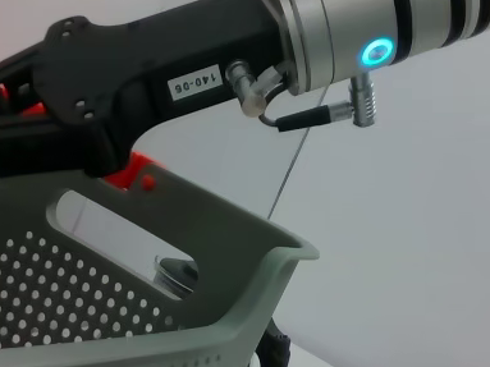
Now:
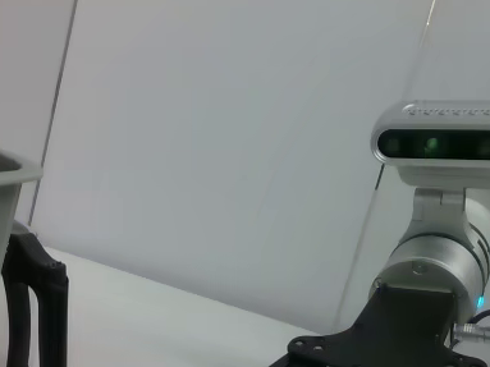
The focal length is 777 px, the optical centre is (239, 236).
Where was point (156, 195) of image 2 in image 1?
[361, 288]
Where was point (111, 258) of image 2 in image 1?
[305, 341]
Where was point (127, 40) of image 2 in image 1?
[362, 139]
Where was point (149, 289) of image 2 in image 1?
out of view
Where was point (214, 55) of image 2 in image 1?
[445, 166]
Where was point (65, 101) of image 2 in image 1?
[293, 186]
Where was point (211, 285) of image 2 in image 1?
out of view
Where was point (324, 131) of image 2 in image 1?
out of view
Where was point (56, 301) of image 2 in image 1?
out of view
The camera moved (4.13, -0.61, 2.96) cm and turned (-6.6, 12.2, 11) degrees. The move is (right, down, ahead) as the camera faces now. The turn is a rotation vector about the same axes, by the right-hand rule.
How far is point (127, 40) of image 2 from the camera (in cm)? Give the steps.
Match in image 1: (362, 139)
Lens distortion: small
With the camera's turn undone = (362, 139) rotated by (6.6, -12.2, -11) degrees = (167, 42)
Shift in x = 167 - 127 = 40 px
Pixels from centre = 167 - 239 = -72 px
Depth = (focal length * move right - pixels from centre * move ahead) / shift = (777 * 4.13 - (-72) * 2.96) / 40 = (3209.01 - (-213.12)) / 40 = 3422.13 / 40 = 85.6 cm
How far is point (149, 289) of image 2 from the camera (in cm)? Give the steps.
Match in image 1: out of view, so can't triangulate
Estimated depth: about 86.9 cm
